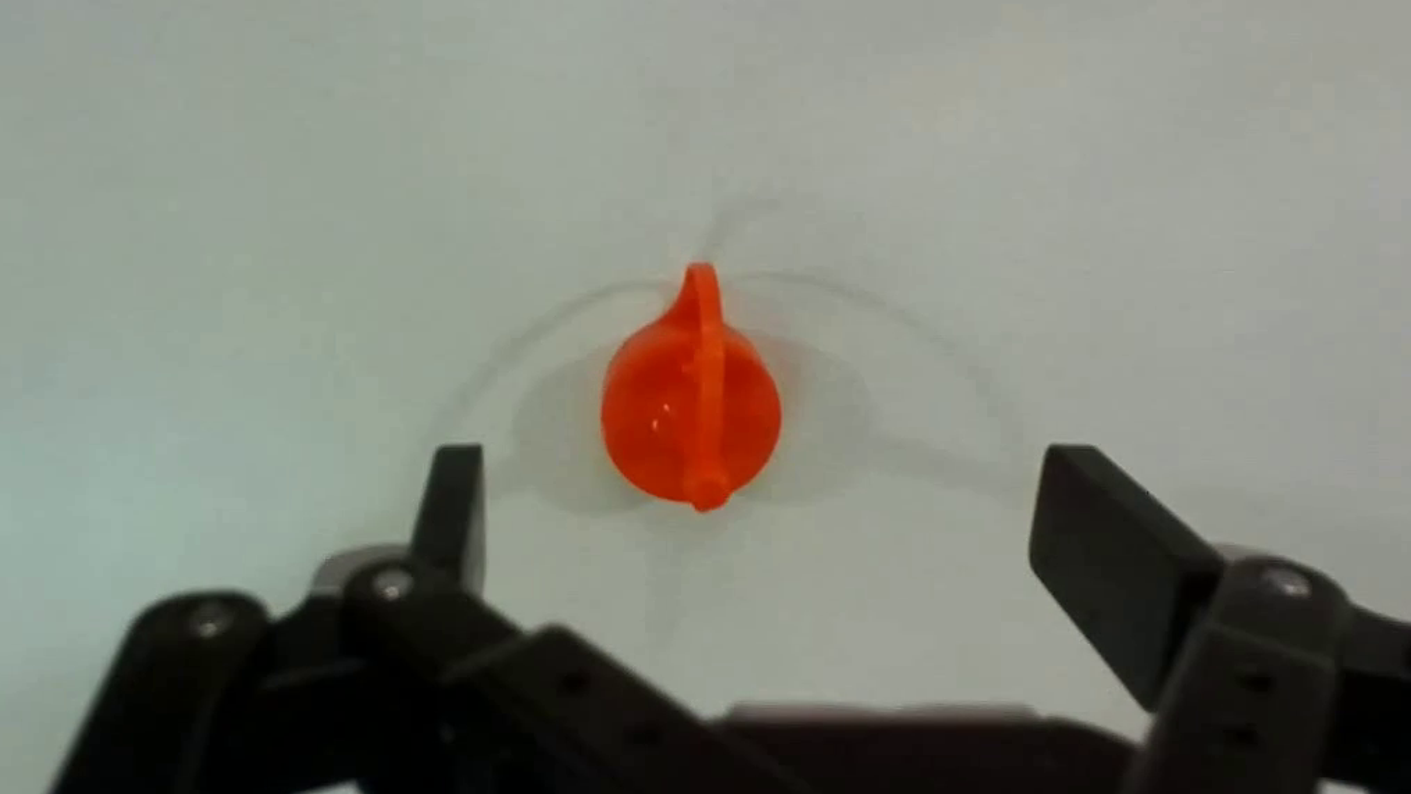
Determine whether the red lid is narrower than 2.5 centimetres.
No.

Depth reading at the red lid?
I'd estimate 22.5 centimetres.

